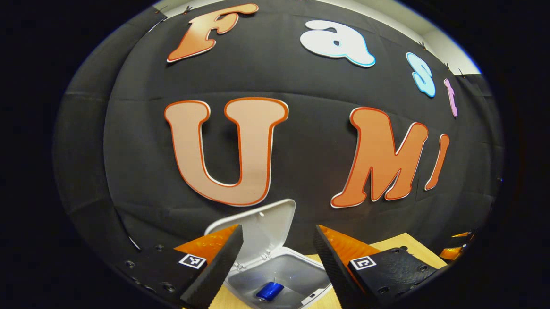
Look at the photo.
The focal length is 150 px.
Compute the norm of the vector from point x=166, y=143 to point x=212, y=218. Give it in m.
Estimated: 0.306 m.
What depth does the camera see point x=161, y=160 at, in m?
That's 0.375 m.
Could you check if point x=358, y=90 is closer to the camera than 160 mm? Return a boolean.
false
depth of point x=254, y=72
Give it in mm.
Close to 337 mm.
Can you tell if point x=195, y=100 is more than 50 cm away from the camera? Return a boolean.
false
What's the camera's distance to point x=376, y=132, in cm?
It's 37.8 cm away.
